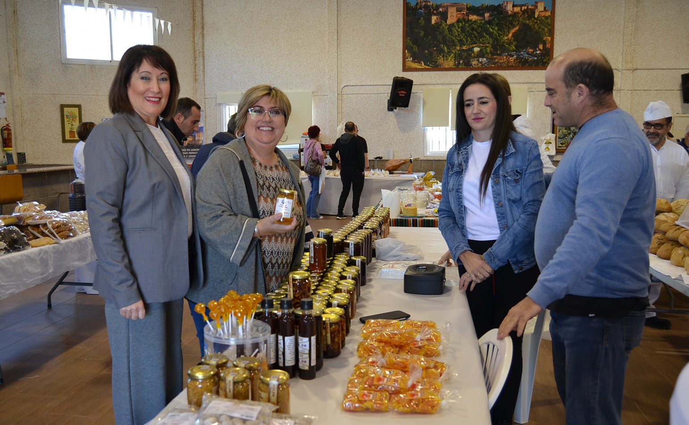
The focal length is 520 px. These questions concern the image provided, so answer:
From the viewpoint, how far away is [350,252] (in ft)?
8.00

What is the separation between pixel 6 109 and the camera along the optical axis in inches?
423

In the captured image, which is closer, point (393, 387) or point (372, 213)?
point (393, 387)

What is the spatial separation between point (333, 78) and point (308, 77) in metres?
0.58

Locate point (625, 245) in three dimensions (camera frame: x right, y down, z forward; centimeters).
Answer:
(86, 10, 159)

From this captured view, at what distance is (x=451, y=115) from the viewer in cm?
1181

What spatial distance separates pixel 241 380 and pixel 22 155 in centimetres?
1198

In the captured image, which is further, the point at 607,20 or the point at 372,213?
the point at 607,20

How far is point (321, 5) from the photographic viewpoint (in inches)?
473

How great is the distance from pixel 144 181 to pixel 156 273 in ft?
1.06

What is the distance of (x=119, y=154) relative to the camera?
175 cm

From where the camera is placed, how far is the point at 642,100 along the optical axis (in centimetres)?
1124

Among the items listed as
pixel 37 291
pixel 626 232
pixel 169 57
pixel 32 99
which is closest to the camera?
pixel 626 232

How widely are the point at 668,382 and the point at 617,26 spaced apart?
10.3 m

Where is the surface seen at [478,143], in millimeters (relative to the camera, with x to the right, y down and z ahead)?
(586, -302, 2268)

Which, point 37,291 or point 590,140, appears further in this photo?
point 37,291

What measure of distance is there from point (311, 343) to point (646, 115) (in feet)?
14.8

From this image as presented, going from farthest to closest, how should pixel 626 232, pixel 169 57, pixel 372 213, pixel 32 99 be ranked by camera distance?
pixel 32 99 > pixel 372 213 > pixel 169 57 > pixel 626 232

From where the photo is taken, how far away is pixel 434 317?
6.37 ft

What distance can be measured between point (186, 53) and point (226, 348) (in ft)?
39.9

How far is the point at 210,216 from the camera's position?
196 centimetres

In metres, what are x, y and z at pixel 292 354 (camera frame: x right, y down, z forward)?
(-0.14, 0.38, 1.40)

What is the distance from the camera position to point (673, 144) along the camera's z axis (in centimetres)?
462
